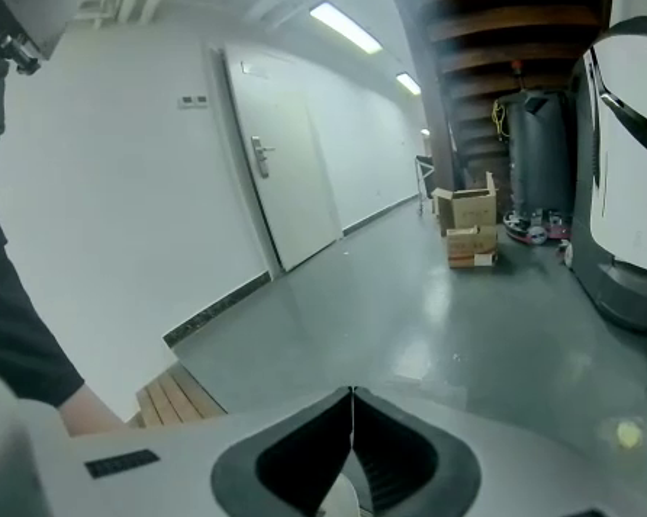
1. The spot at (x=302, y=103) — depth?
1.97m.
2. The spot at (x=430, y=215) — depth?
2.50m.
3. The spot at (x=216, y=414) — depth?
0.68m.
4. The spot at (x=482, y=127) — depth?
1.60m.
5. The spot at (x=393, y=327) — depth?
0.82m.
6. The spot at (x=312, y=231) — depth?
2.13m.
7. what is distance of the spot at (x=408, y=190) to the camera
4.00m.
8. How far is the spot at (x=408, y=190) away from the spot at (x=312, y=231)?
2.75m.
